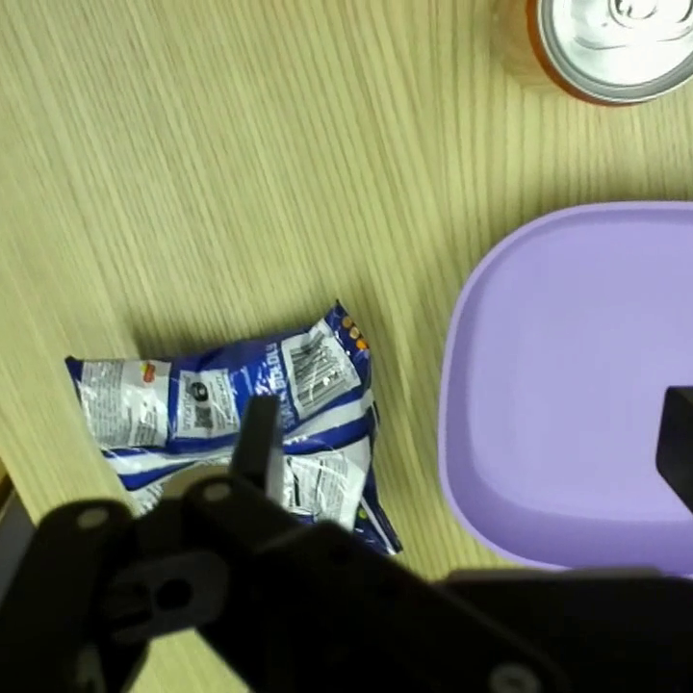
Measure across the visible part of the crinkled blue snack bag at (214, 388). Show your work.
Physical span: about 13.4 cm
Opposite edges: (85, 414), (370, 357)
Apparent span = sqrt((370 - 85)^2 + (414 - 357)^2) = 291 px
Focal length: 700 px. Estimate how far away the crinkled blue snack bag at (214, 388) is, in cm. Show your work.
Distance = focal length * physical span / apparent span = 700 * 13.4 / 291 = 32.2 cm
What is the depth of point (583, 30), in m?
0.198
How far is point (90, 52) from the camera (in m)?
0.309
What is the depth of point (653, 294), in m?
0.323
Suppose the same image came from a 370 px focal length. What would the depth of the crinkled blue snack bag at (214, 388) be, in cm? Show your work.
Distance = focal length * physical span / apparent span = 370 * 13.4 / 291 = 17.0 cm
